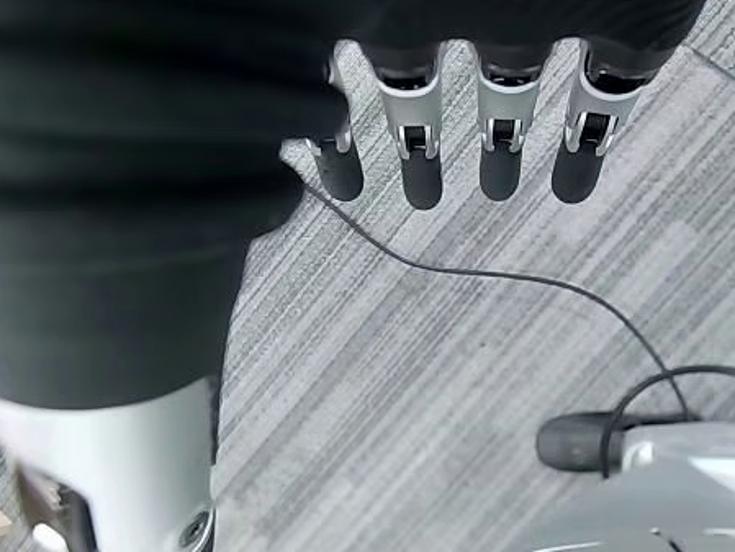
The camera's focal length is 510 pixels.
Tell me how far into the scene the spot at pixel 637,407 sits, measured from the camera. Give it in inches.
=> 21.4 inches.
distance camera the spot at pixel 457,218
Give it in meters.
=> 0.625 meters.
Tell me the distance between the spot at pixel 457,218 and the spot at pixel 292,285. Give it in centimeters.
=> 22.7 centimeters.
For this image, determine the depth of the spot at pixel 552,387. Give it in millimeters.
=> 564 millimeters.
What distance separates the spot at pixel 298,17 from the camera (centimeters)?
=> 5.9 centimeters.
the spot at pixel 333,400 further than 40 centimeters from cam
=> Yep.
